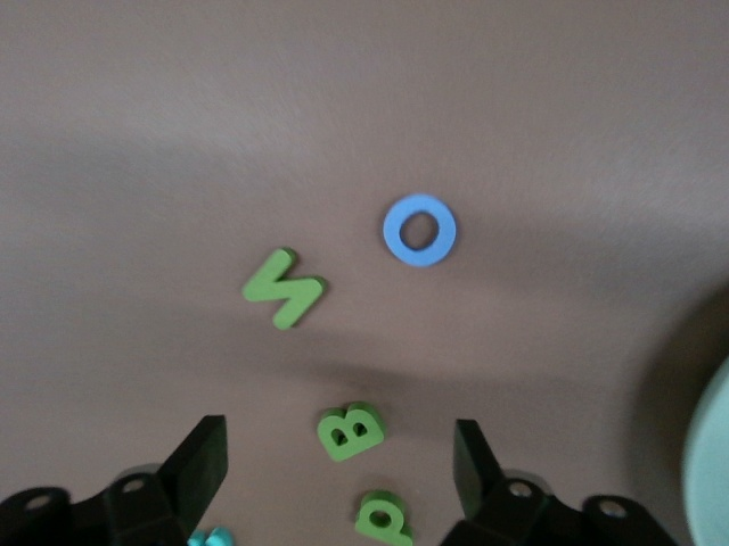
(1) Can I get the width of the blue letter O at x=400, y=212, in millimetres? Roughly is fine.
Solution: 33 millimeters
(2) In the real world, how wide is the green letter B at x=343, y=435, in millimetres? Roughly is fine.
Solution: 33 millimeters
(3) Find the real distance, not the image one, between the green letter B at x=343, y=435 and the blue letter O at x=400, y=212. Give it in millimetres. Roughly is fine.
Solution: 121 millimeters
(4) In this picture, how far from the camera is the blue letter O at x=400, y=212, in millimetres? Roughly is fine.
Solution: 201 millimeters
